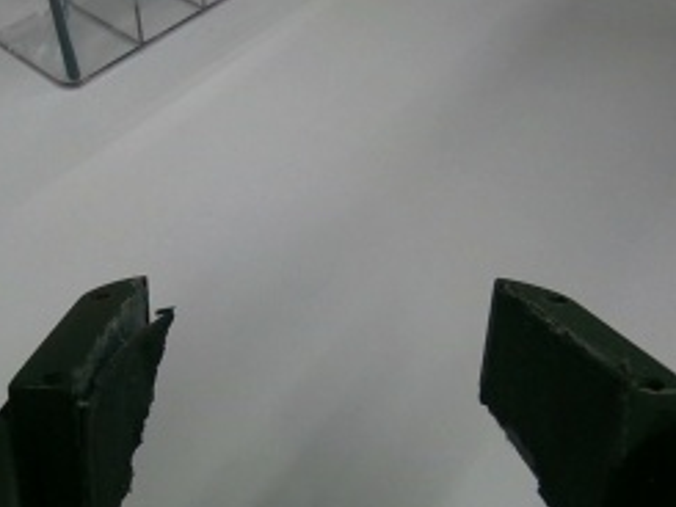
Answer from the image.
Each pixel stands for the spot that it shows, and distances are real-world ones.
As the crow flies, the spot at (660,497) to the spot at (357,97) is 22.6 cm.
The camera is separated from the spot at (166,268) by 20.5 cm.
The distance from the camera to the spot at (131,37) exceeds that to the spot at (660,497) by 19.6 cm.
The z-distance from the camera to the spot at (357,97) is 27.3 cm.
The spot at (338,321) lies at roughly 20.2 cm from the camera.
